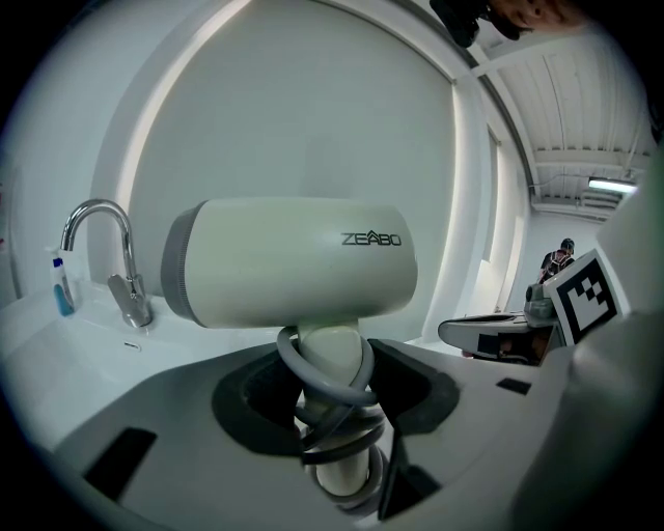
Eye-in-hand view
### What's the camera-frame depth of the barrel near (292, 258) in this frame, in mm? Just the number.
66

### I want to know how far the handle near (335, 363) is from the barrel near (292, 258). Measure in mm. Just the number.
58

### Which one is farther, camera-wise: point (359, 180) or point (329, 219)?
point (359, 180)

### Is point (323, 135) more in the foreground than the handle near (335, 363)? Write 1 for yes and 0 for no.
0

